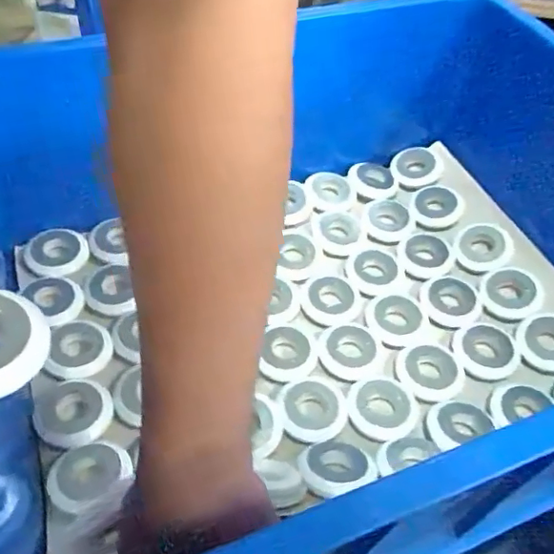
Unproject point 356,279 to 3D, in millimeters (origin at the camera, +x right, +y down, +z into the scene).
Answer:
(78, 3, 540)

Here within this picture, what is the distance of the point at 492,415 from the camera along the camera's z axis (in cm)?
45.2

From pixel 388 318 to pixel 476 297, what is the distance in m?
0.09

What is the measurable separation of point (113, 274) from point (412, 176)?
0.36 m

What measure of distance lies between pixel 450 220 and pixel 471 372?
0.19m

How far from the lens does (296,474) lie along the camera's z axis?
394mm

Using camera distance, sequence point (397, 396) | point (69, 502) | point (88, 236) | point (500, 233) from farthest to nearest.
point (500, 233) > point (397, 396) > point (69, 502) > point (88, 236)

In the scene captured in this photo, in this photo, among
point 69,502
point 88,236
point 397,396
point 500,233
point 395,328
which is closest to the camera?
point 88,236

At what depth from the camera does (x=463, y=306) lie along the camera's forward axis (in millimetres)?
524

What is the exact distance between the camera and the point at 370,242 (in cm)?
57.8

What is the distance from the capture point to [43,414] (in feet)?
1.38

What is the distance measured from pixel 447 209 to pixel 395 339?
194 millimetres

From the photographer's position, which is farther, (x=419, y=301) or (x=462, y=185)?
(x=462, y=185)

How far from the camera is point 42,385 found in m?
0.43

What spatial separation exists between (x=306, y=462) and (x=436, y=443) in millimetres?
107

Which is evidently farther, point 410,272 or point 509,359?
point 410,272

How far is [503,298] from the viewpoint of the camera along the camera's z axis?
0.53 meters

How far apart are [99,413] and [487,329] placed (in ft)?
1.14

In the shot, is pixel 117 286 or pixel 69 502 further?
pixel 117 286

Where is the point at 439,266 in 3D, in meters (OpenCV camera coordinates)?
(0.161, -0.010, 0.543)

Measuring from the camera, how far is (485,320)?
517 mm

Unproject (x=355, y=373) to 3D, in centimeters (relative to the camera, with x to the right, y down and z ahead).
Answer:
(6.8, 8.4, 47.5)

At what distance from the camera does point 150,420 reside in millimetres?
240
